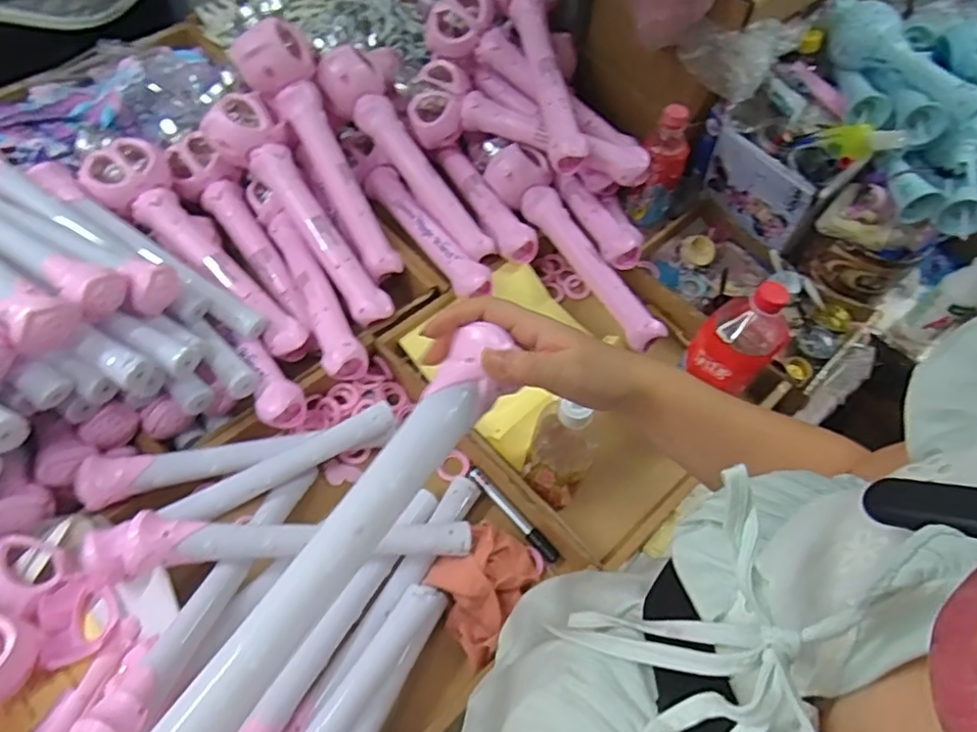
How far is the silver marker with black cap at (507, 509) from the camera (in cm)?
68.2
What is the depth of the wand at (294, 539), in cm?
58.7
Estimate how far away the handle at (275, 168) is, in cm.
77.3
